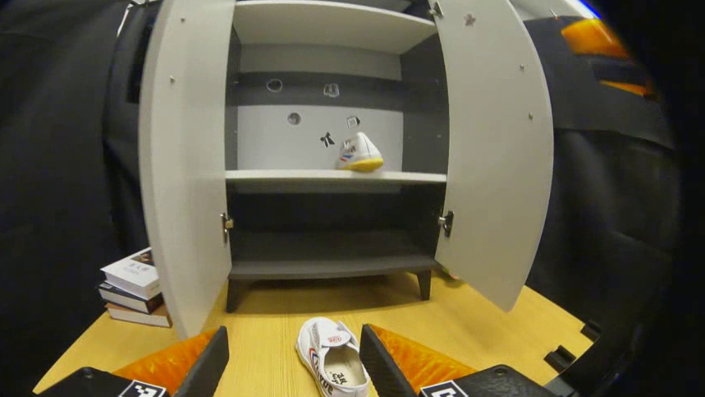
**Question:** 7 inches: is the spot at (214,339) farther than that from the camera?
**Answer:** no

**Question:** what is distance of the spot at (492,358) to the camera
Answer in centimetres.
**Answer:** The camera is 25.2 centimetres from the spot at (492,358).

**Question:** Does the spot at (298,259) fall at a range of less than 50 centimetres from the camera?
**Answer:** yes

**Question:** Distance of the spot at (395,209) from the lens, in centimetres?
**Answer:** 55.9 centimetres from the camera.

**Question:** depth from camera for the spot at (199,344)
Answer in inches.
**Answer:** Close to 3.7 inches.

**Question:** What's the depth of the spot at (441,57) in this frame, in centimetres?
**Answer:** About 35.5 centimetres from the camera.

